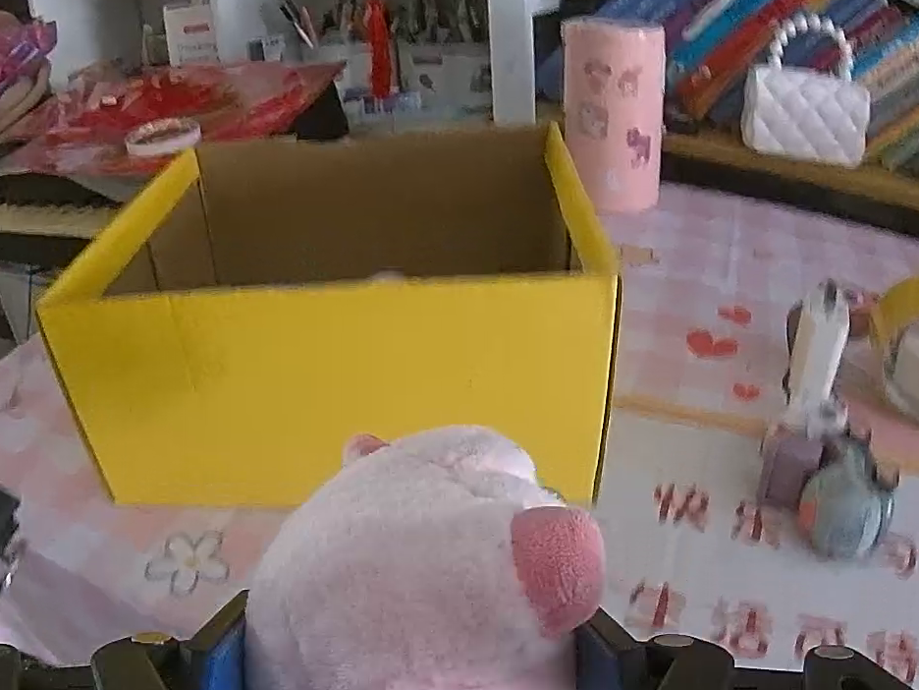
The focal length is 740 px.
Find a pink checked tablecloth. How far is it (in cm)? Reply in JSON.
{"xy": [730, 271], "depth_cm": 50.4}
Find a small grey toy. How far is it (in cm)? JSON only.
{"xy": [848, 507], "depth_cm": 27.3}
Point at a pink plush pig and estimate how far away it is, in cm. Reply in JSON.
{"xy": [426, 615], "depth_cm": 10.5}
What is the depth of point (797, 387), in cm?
38.3
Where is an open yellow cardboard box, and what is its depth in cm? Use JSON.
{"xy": [338, 389], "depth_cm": 29.5}
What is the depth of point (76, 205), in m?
0.678
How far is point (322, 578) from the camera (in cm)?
11.2
